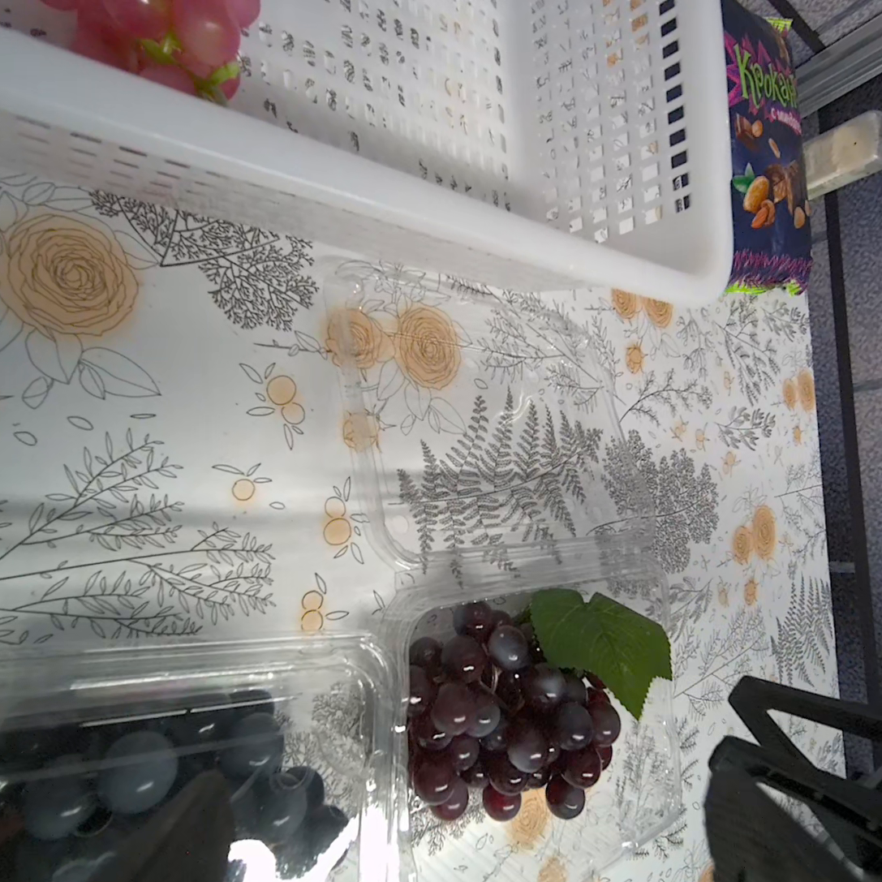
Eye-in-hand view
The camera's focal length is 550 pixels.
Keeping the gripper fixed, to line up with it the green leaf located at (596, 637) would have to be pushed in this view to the left.
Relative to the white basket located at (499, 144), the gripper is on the left.
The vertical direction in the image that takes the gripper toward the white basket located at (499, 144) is up.
